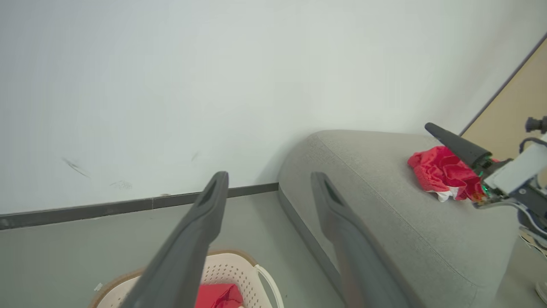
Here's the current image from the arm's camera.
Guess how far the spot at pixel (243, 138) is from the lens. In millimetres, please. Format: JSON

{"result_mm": 590}

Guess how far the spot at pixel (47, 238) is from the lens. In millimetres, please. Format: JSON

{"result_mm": 432}

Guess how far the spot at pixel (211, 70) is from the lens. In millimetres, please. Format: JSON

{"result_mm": 430}

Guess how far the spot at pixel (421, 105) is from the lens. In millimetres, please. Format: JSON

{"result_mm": 937}

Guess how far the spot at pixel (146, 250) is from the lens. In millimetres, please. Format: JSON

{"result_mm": 498}

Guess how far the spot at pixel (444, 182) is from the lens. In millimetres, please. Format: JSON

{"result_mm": 470}

